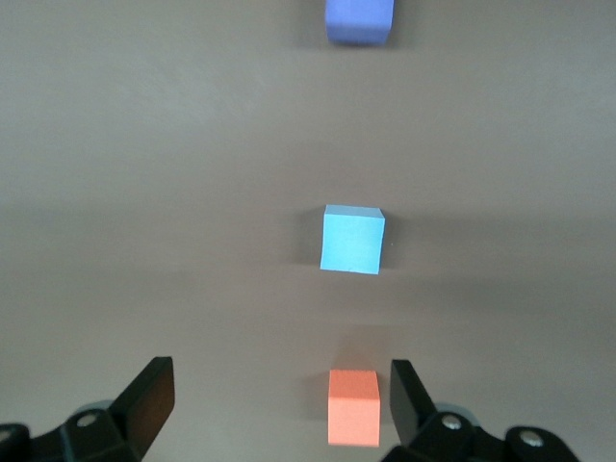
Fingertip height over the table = 29 centimetres
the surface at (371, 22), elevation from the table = 6 centimetres
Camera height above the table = 43 centimetres
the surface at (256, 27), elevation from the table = 0 centimetres
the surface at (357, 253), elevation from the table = 6 centimetres
